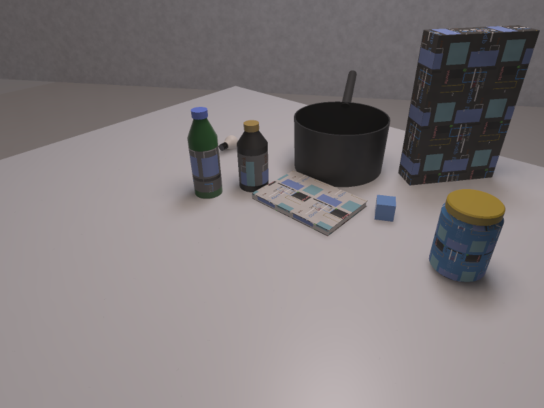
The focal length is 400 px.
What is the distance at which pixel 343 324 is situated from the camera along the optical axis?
518 mm

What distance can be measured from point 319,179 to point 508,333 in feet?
1.418

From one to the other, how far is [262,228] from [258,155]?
151 mm

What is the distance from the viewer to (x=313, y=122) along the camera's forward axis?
0.925m

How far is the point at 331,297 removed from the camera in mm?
558

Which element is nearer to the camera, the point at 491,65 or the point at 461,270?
the point at 461,270

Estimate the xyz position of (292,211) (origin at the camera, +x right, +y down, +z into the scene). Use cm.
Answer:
(3.8, 1.3, 72.0)

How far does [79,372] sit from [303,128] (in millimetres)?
557

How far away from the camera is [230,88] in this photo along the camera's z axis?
4.604ft

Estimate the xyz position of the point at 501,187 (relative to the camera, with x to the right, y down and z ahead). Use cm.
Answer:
(46.6, -3.4, 80.4)

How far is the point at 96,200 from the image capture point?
2.576 feet

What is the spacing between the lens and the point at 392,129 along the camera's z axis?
106.7cm

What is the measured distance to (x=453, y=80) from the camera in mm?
706

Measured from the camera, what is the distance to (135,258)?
0.637 m

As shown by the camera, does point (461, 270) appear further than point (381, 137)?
No

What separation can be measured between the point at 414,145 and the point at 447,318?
1.216 ft

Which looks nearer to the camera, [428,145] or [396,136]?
[428,145]
